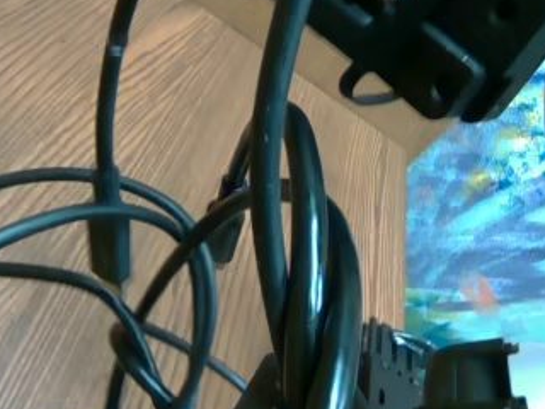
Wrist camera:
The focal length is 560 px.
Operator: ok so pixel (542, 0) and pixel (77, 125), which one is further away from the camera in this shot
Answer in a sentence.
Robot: Pixel (77, 125) is more distant.
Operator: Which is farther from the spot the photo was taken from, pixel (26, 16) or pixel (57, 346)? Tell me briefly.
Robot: pixel (26, 16)
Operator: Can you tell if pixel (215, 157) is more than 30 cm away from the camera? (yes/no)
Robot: Yes.
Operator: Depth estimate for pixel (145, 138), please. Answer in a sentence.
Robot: It's about 58.9 cm away.
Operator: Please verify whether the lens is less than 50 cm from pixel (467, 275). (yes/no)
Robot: No.
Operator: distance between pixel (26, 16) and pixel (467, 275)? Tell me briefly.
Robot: About 85.9 cm apart.
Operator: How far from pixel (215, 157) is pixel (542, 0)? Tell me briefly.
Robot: Roughly 51.8 cm in a straight line.
